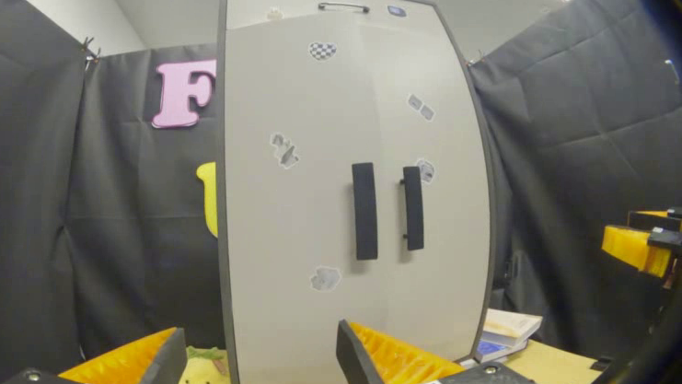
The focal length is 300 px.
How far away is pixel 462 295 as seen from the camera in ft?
1.774

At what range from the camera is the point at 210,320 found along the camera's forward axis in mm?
915

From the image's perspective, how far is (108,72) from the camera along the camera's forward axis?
874mm

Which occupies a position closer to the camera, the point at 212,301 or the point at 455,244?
the point at 455,244

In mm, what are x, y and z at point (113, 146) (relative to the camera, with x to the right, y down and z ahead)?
(-845, -198, 857)

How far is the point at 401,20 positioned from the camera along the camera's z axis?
60.4 cm

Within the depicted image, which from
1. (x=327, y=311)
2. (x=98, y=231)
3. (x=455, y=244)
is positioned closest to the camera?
(x=327, y=311)

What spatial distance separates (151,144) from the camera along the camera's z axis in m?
0.925

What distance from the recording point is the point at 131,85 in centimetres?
91.4

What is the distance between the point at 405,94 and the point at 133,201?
0.964 metres

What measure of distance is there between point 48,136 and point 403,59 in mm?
1118

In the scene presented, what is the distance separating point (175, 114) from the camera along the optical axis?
97.6cm

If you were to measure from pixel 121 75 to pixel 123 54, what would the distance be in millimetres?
149

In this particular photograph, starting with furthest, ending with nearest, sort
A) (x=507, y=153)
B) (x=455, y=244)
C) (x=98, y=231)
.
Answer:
(x=507, y=153)
(x=98, y=231)
(x=455, y=244)

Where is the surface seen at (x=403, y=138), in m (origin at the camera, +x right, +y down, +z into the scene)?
(0.112, -0.102, 0.498)

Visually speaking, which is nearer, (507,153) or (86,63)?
(86,63)

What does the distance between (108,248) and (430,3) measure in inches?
54.80

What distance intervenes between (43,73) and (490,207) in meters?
1.405

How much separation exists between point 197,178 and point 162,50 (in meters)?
0.719

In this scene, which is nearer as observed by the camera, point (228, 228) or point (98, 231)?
point (228, 228)

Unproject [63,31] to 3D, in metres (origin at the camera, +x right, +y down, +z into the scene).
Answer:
(-1.007, -0.734, 0.578)

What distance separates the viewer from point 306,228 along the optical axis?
1.355 feet

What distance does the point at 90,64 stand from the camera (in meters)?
0.823
